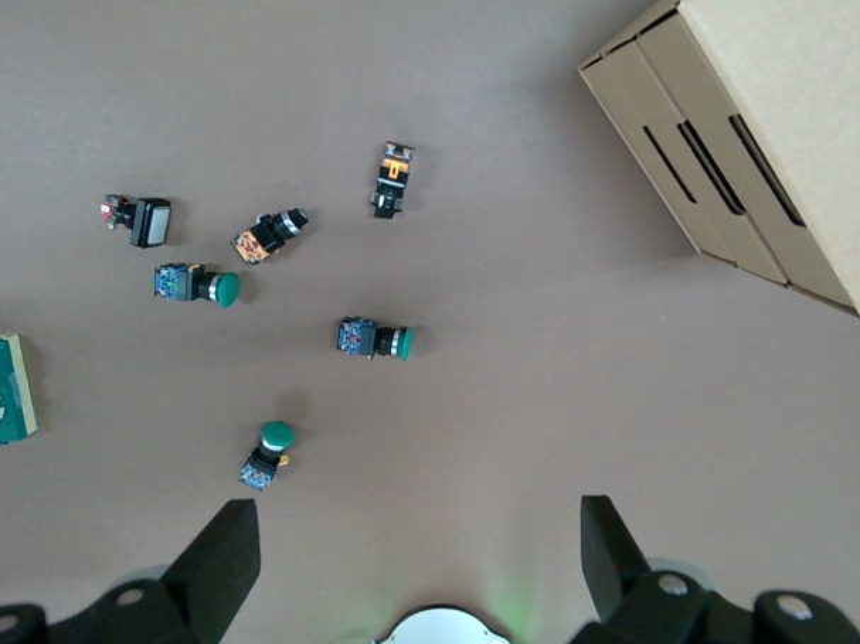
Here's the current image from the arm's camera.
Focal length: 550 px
**Question:** fingers to the cardboard box at (754, 92) how far
Roughly is fine. Write numbers in words.
**Answer:** three hundred twelve millimetres

